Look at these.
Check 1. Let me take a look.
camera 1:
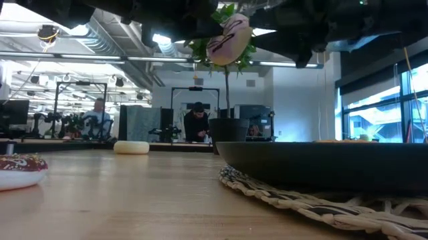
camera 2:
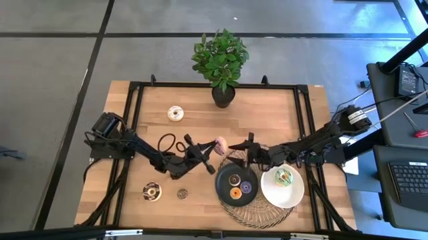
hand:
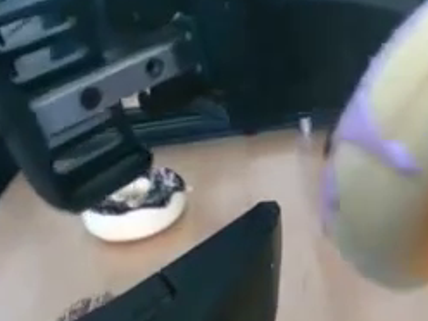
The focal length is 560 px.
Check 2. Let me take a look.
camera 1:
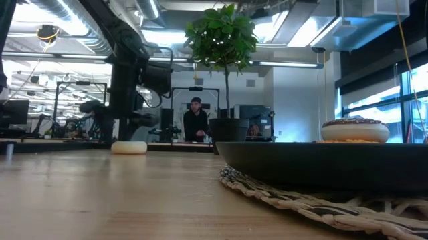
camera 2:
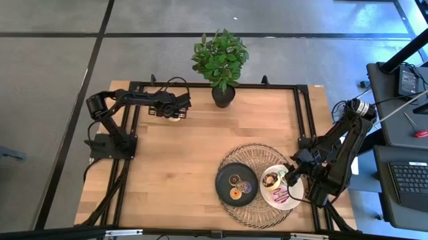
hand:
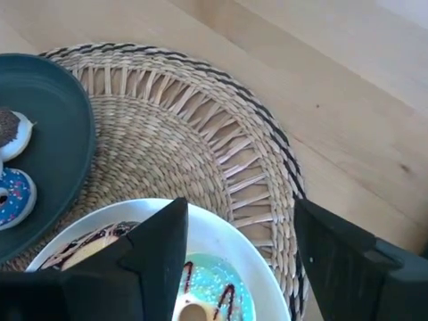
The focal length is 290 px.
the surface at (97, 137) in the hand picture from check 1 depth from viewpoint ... 17.1 cm
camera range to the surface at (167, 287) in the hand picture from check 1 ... 7.5 cm
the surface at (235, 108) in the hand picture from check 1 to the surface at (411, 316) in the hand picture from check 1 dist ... 22.6 cm
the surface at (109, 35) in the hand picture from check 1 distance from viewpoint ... 16.9 cm
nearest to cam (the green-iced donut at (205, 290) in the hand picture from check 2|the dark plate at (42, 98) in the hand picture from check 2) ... The green-iced donut
